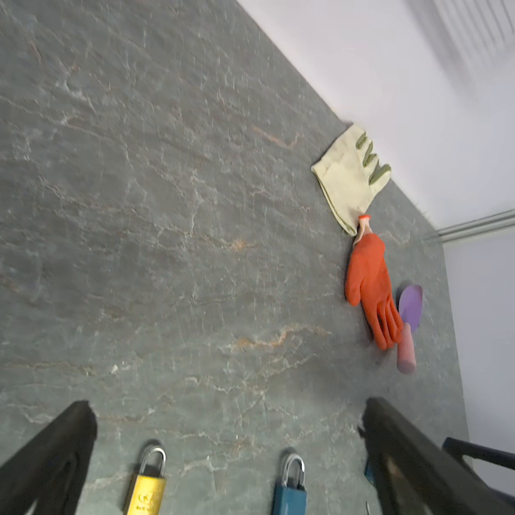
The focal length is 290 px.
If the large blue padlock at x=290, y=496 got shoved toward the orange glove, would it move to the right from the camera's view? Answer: yes
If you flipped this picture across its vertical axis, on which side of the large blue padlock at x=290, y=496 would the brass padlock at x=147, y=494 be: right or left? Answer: right
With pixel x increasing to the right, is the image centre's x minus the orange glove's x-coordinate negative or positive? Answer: negative
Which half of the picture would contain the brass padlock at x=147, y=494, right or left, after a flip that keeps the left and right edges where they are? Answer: left
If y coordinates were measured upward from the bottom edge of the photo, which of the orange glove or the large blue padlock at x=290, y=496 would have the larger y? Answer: the orange glove
